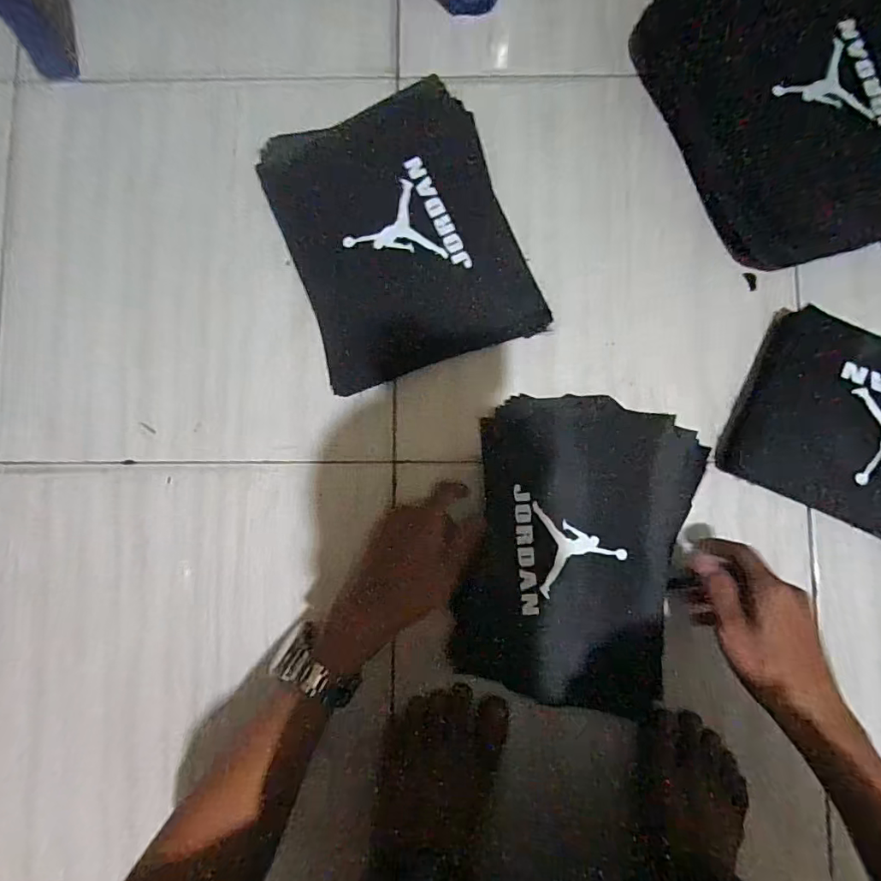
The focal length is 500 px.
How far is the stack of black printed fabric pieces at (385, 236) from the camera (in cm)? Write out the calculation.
Edge pixels: (351, 116), (444, 359)
True span ≈ 25.2 cm
Span in the image = √((444 − 351)² + (359 − 116)²) = 260 px
Depth = focal length × true span / span in the image = 500 × 25.2 / 260 = 48.5 cm
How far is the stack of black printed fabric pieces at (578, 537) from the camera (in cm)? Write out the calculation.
Edge pixels: (602, 396), (541, 704)
True span ≈ 29.0 cm
Span in the image = √((602 − 541)² + (704 − 396)²) = 314 px
Depth = focal length × true span / span in the image = 500 × 29.0 / 314 = 46.2 cm
